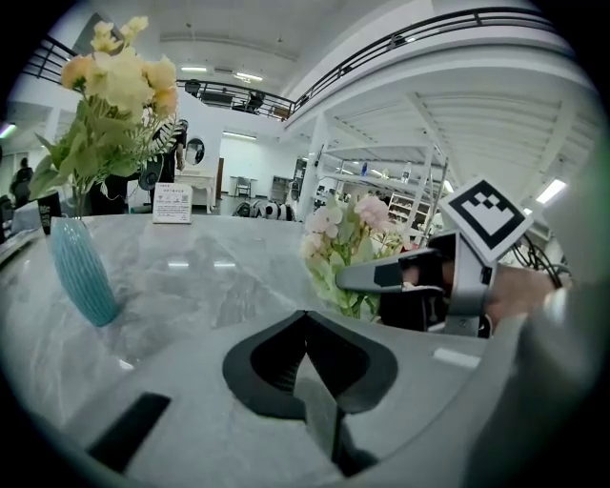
Query: Please report the distance between the lens and the surface at x=305, y=282.
Result: about 0.8 ft
Query: Please report the distance between the lens and the surface at x=329, y=125.
Result: about 8.0 ft
Query: Please report the distance between the lens and the surface at x=215, y=164.
Result: about 8.6 ft
Query: Please report the distance between the lens and the surface at x=196, y=136.
Result: about 7.1 ft
